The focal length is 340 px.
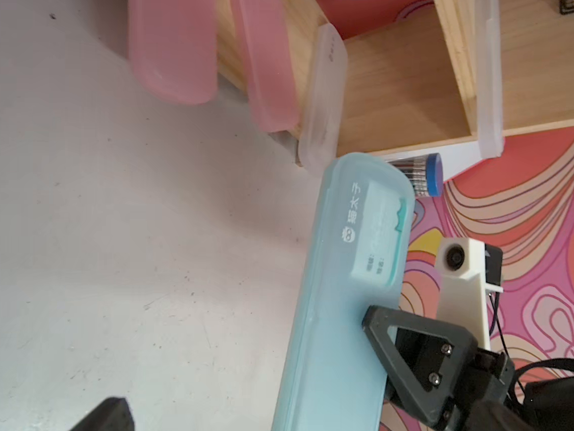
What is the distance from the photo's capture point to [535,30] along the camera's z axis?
39.3 cm

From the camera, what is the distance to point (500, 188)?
2.419ft

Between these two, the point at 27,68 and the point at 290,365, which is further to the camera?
the point at 27,68

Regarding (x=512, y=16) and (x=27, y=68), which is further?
(x=512, y=16)

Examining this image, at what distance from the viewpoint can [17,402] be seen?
255 mm

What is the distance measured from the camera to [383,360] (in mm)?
218

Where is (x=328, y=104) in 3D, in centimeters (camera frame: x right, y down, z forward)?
(6.2, -14.9, 48.9)

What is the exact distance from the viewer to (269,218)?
50.4 cm

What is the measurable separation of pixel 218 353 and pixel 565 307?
25.82 inches

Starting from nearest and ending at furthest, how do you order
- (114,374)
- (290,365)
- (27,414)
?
(290,365)
(27,414)
(114,374)

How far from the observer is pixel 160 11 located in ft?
0.90

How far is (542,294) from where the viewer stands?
0.64 m

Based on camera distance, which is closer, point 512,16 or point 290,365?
point 290,365

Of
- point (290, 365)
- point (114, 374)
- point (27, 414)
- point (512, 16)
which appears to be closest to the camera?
point (290, 365)

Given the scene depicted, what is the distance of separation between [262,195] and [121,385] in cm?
27.3

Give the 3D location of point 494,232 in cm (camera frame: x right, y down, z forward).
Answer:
(46.3, 3.6, 72.1)

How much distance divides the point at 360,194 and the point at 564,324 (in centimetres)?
65.2

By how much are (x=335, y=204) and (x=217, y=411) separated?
31.4 centimetres

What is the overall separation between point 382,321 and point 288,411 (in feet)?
0.26

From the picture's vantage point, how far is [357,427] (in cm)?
21.5

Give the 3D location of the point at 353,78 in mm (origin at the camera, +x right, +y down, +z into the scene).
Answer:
(106, -202, 535)

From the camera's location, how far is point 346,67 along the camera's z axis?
0.54 meters

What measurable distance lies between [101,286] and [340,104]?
1.280ft
